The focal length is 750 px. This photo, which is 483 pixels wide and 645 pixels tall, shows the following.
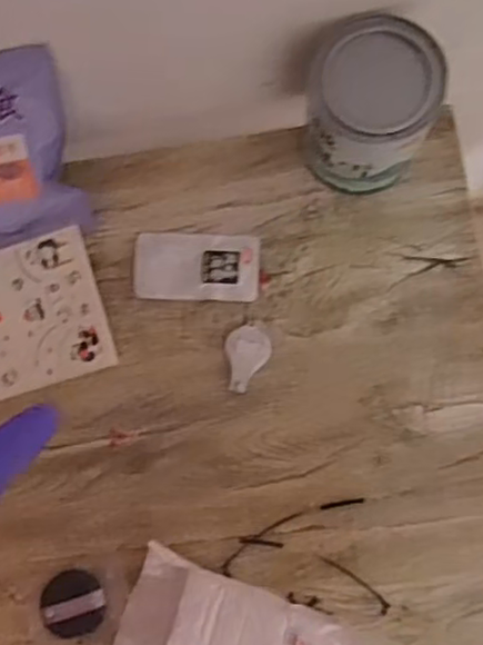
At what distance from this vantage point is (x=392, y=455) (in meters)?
0.637

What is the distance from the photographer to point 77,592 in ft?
2.015

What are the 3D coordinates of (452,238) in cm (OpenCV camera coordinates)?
(18.1, -7.2, 65.4)

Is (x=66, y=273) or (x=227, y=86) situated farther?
(x=227, y=86)

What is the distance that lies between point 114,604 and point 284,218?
14.04 inches

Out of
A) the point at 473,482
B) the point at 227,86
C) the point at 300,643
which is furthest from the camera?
the point at 227,86

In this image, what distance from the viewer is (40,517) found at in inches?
24.96

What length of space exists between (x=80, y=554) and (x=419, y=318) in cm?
35.1

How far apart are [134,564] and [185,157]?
361 millimetres

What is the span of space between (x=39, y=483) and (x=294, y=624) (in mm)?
241

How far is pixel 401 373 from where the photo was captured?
0.648 m

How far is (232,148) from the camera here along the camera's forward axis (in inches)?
26.93

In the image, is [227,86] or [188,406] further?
[227,86]

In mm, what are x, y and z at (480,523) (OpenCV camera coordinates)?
(195, 164, 632)

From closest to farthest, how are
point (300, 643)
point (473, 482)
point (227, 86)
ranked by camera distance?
1. point (300, 643)
2. point (473, 482)
3. point (227, 86)

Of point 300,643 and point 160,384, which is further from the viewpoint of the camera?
point 160,384

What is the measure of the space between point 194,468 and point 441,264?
0.274 m

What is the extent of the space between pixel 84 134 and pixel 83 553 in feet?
2.148

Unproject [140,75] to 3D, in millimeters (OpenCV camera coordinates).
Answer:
(-147, -359, 1067)

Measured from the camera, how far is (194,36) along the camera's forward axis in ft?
3.513

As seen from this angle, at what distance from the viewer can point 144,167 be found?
2.239ft

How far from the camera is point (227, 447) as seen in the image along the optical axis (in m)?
0.632

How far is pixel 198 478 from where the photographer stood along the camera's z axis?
62.9 centimetres
